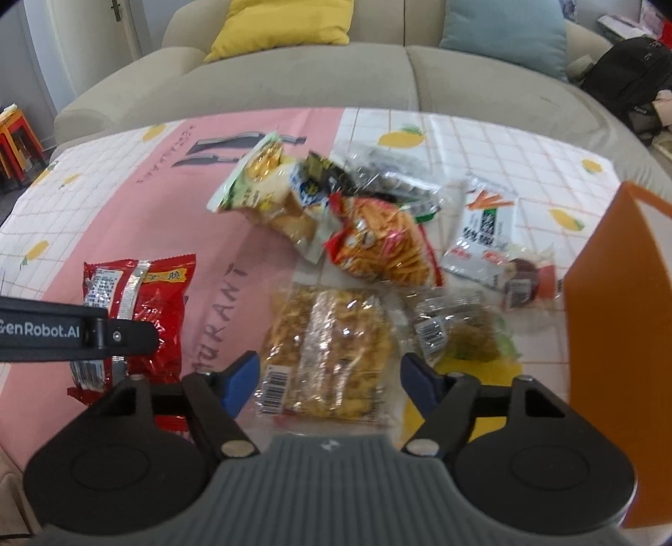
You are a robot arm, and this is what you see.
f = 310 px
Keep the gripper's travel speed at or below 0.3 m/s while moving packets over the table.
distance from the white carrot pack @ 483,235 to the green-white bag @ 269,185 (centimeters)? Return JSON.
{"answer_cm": 18.6}

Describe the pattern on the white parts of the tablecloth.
Grid lines with yellow lemons

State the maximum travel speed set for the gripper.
The gripper's maximum travel speed is 0.3 m/s.

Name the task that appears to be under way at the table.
Picking up and sorting packaged snacks

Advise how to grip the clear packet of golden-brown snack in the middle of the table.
Gently, to avoid crushing it

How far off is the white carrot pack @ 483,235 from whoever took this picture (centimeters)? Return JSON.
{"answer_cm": 25.3}

